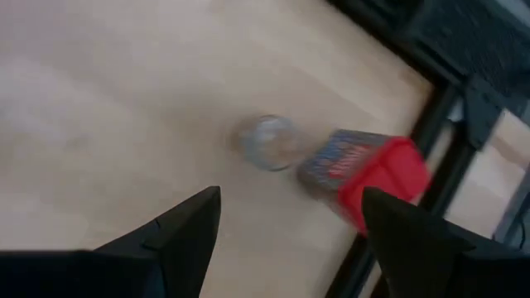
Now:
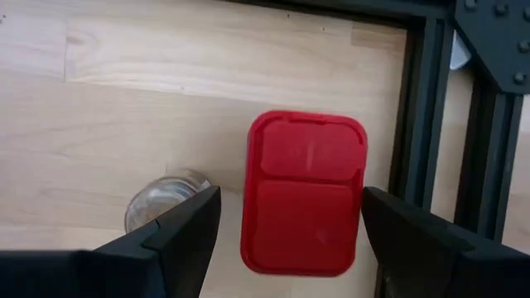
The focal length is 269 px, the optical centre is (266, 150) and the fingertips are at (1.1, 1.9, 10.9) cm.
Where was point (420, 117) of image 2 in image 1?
[423, 145]
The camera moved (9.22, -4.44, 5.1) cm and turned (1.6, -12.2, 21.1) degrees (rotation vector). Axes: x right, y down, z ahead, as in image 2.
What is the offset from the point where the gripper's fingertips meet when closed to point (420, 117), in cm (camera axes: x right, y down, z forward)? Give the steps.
Same point in image 1: (423, 145)
Lens distortion: small
With the camera's turn undone = (423, 145) rotated by (-1.6, 12.2, -21.1) degrees = (496, 75)
Shift in x = 496 - 420 = 76 px
Pixels from centre = 496 - 266 = 230 px
Depth = (focal length × move right - pixels from centre × move ahead) / shift = (269 × 9.22 - 230 × 5.1) / 76 = (2480.18 - 1173) / 76 = 1307.18 / 76 = 17.2 cm
Right of the camera ≈ 10.0 cm
Down from the camera ≈ -2.1 cm
Offset = (right, down, depth) - fingertips = (10.0, -2.1, 17.2) - (1.1, 1.9, 10.9) = (8.9, -4.0, 6.3) cm
Between the fingers? no
